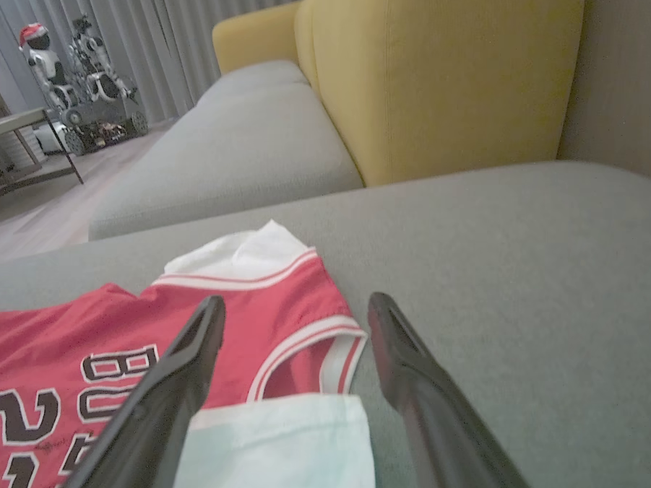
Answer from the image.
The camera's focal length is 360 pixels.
Is the camera more than 600 millimeters away from the garment @ x=44, y=336? Answer yes or no.
No.
Find the distance between the point at x=636, y=410 and the camera.
Depth: 190 millimeters.
How far away from the viewer does the point at x=73, y=234 sit?
About 1480 millimeters.
Could you estimate how far the point at x=64, y=238 is from the camera?
The depth is 1452 millimeters.
Depth of the point at x=334, y=417 from the viewer?
Estimated at 182 millimeters.
How much farther into the scene does the point at x=158, y=107 lie than the point at x=335, y=433?
3377 millimeters more distance.
How far is the point at x=164, y=42 from me, looking through this camera?
I'd estimate 3316 millimeters.
how far between the point at x=73, y=234 and the garment @ x=44, y=336
Around 1493 millimeters, point to point.
